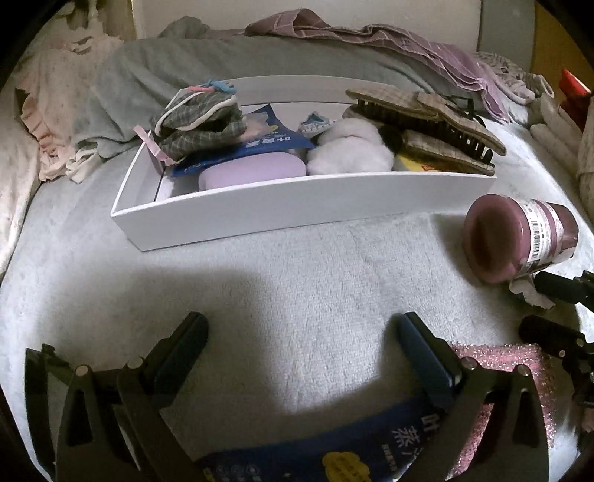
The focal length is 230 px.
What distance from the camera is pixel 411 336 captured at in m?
0.086

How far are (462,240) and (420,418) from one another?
11.7cm

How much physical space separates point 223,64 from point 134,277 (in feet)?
0.870

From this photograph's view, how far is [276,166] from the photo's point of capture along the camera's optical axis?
122 mm

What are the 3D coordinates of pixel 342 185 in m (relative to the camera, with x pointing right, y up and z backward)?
(0.021, 0.032, -0.110)

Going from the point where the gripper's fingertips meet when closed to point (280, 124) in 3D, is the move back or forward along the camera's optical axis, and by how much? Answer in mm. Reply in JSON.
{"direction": "forward", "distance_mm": 61}

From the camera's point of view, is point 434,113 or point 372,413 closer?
point 372,413

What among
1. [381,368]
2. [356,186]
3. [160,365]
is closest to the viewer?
[160,365]

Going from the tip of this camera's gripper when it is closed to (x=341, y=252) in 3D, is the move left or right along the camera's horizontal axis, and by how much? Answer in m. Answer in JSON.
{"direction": "right", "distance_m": 0.022}

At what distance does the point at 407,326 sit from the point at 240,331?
3.01 inches

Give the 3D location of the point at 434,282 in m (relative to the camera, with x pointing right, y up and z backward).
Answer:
(0.075, -0.019, -0.113)

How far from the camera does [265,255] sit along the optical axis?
124 mm

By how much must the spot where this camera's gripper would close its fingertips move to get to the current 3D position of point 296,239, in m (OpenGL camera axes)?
(-0.003, 0.040, 0.000)

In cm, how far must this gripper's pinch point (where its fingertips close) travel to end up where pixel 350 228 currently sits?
5.6

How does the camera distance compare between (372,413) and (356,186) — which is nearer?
(372,413)

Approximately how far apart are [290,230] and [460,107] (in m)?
0.178

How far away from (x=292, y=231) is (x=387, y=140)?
9.6 cm

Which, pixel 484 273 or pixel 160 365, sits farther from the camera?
pixel 484 273

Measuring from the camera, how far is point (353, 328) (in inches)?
3.95

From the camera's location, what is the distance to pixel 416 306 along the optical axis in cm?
10.5

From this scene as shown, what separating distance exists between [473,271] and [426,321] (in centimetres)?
5.4

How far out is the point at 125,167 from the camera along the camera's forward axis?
7.83 inches

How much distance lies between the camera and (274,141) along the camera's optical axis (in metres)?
0.143

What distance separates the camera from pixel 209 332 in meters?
0.099

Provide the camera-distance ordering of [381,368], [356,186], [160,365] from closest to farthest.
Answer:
[160,365] < [381,368] < [356,186]

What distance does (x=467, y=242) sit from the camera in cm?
12.5

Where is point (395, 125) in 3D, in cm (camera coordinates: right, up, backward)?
(7.5, 9.9, -15.2)
